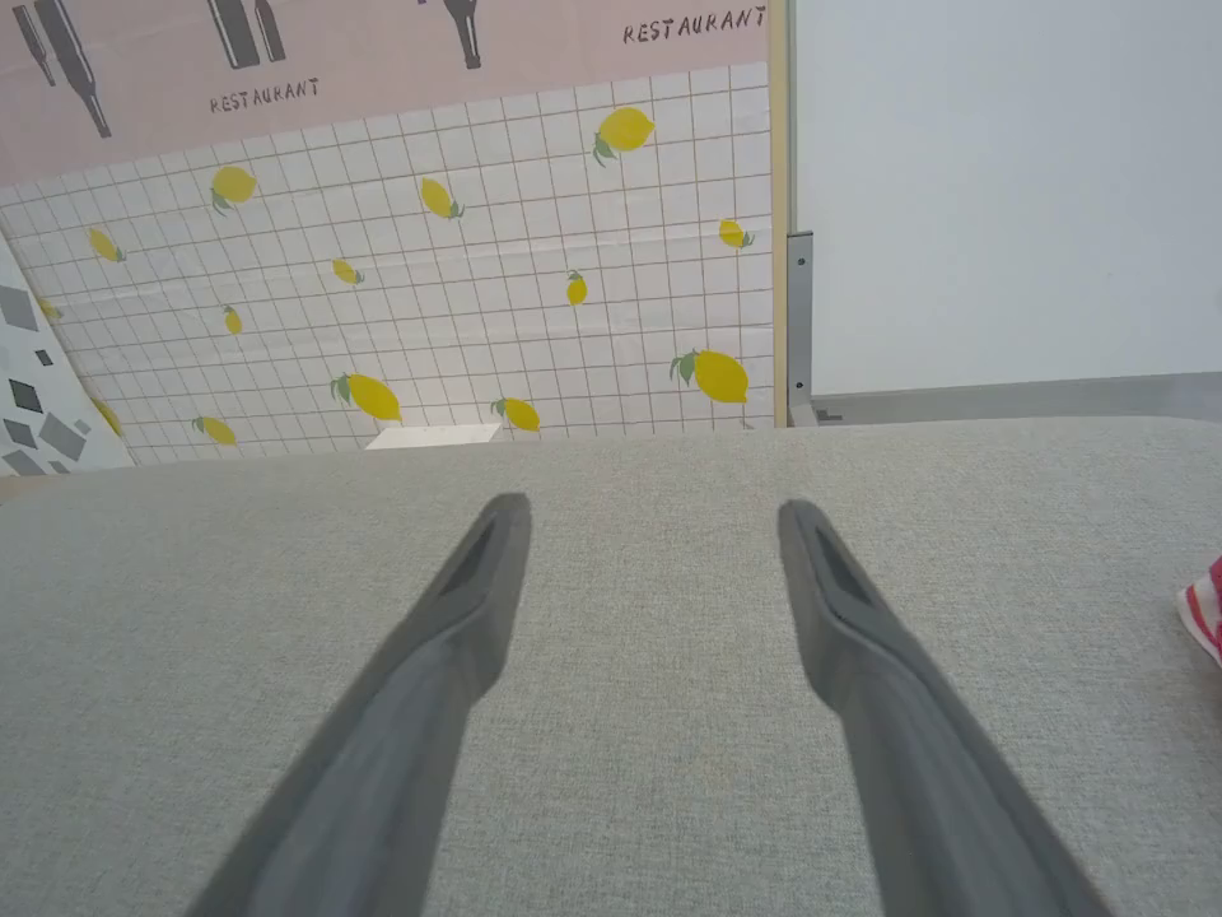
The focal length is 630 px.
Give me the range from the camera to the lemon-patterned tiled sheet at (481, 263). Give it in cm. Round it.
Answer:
94 cm
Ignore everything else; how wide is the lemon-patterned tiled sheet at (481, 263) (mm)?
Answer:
476 mm
